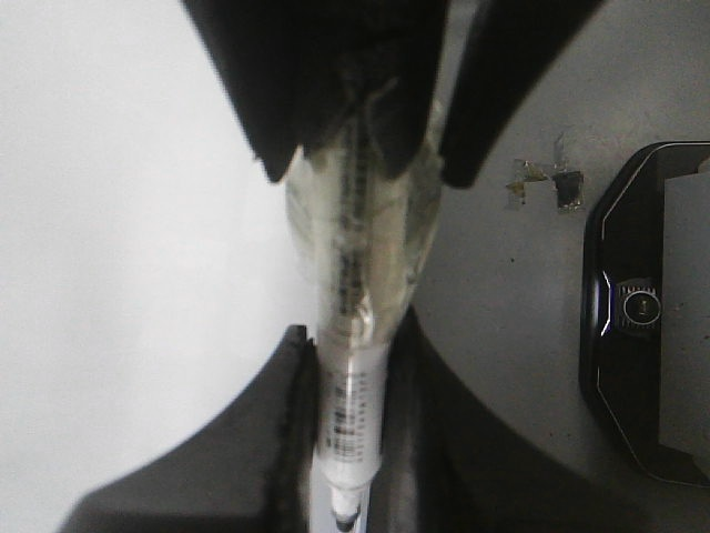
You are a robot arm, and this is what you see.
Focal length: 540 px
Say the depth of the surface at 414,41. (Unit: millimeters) 73 mm
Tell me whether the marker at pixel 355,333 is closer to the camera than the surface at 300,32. No
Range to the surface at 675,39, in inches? 39.0 in
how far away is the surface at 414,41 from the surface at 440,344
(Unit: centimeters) 101.5 cm
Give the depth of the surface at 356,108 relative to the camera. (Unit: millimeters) 77 mm
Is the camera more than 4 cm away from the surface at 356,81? Yes
